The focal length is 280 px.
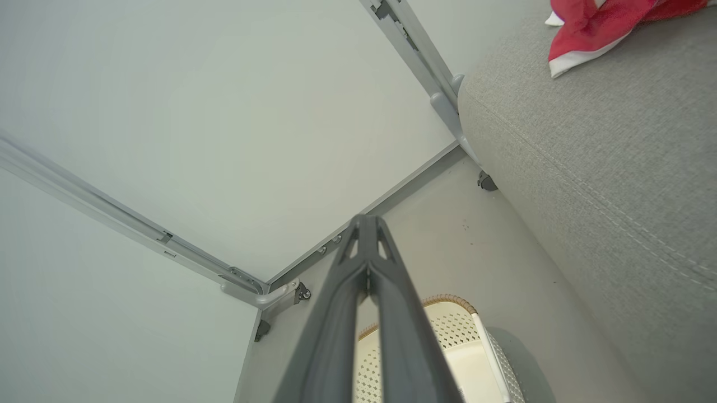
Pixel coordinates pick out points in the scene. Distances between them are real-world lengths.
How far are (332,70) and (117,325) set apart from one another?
2.820 ft

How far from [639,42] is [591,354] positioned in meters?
0.41

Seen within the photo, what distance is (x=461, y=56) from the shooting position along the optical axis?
69.1cm

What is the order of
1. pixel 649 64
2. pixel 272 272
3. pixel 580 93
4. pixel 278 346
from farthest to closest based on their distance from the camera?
pixel 272 272
pixel 278 346
pixel 580 93
pixel 649 64

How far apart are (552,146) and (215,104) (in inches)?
30.38

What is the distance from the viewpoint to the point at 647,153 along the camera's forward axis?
18.2 cm

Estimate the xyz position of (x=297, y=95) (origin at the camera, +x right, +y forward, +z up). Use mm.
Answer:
(-160, 735, 284)

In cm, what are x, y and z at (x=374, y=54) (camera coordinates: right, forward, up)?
(4.5, 68.4, 37.0)

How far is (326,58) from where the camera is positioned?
686 millimetres

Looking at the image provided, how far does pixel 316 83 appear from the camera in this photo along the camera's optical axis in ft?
2.36

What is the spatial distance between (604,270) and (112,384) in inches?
37.44

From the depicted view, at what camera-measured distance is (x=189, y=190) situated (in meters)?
0.88

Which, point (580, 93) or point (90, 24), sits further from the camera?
point (90, 24)

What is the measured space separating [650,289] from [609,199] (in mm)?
66

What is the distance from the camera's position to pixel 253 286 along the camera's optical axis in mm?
1097

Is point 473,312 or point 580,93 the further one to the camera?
point 473,312

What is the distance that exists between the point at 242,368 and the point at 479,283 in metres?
0.77

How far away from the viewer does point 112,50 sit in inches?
25.45

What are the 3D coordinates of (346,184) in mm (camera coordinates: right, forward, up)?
(-33, 894, 54)

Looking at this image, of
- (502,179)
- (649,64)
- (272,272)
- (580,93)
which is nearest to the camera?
(649,64)

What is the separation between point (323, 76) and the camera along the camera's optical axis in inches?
28.02

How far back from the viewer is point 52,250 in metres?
0.66

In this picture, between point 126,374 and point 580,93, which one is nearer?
point 580,93
